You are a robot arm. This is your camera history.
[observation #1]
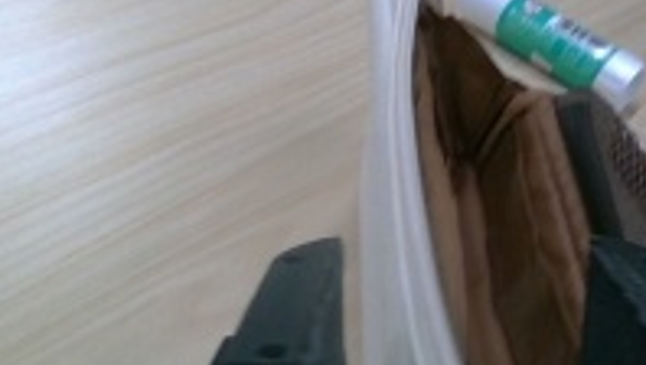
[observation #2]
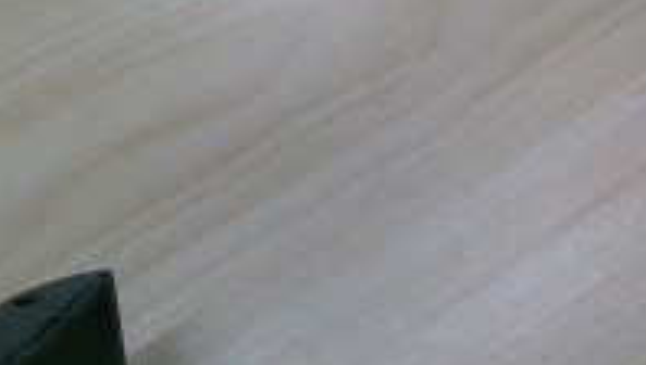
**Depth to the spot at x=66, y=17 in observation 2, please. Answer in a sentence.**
That's 146 millimetres.

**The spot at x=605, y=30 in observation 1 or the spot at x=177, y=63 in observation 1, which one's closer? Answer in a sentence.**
The nearer one is the spot at x=177, y=63 in observation 1.

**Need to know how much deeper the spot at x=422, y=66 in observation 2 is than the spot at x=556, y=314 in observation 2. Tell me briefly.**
Roughly 28 millimetres.

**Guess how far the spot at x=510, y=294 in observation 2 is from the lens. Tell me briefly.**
About 106 millimetres from the camera.

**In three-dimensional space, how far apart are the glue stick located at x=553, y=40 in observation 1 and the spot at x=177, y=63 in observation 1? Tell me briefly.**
Estimated: 170 millimetres.

